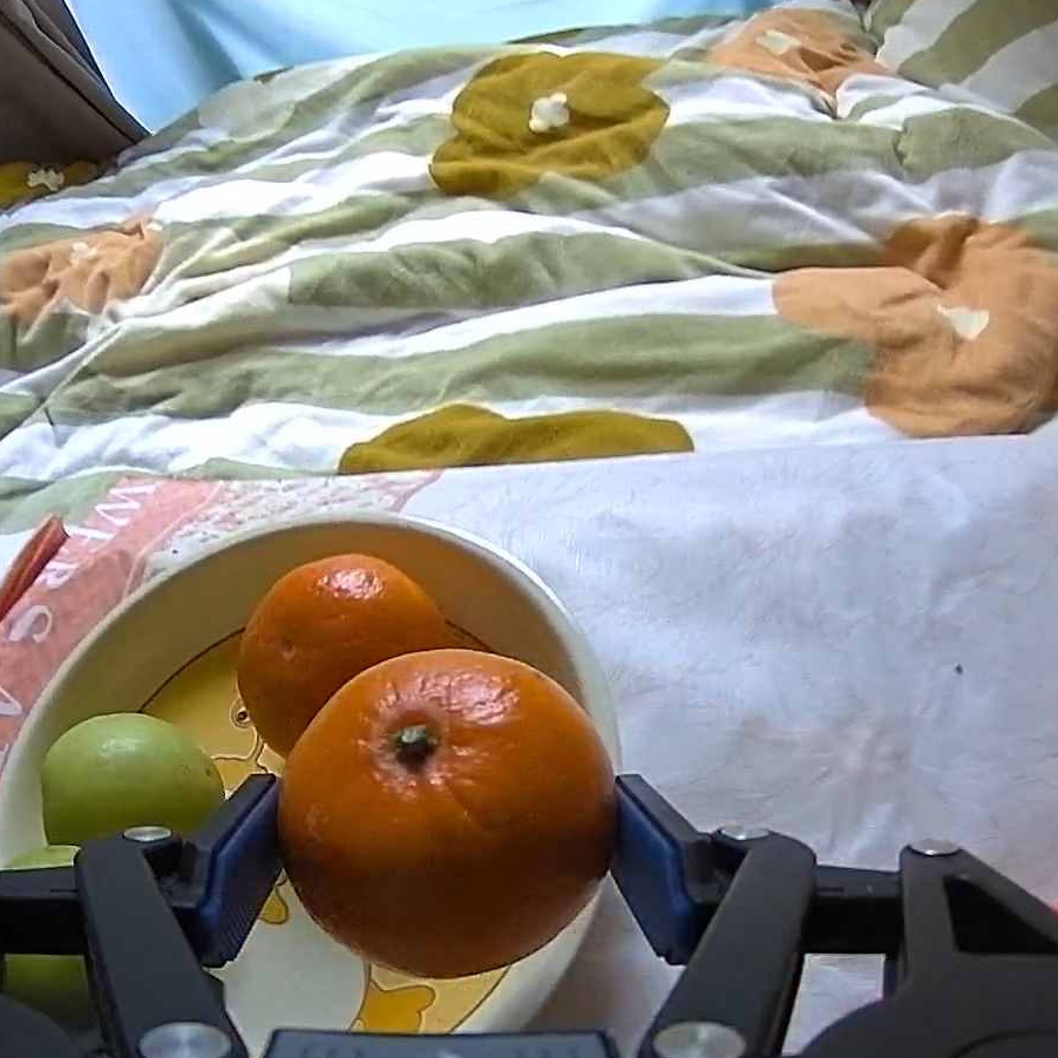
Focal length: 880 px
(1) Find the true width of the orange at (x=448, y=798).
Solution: 4.8 centimeters
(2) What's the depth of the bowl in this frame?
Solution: 30.0 centimeters
